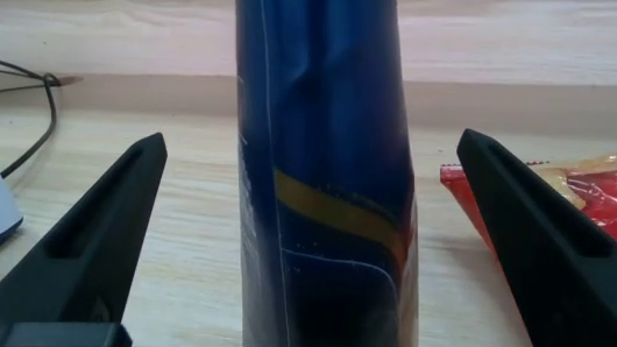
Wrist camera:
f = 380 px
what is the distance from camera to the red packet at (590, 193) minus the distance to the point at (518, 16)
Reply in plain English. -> About -0.232 m.
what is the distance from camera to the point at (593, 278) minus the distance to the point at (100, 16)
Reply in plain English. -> About -0.411 m.
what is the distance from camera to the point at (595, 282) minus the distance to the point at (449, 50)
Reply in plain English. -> About -0.348 m.
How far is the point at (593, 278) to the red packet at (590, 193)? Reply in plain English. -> They're about 0.106 m apart.
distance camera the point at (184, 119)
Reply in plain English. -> Maybe 0.378 m.
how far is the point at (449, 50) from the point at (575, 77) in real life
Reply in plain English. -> That's roughly 0.133 m.
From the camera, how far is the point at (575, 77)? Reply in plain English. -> Depth: 0.414 m.
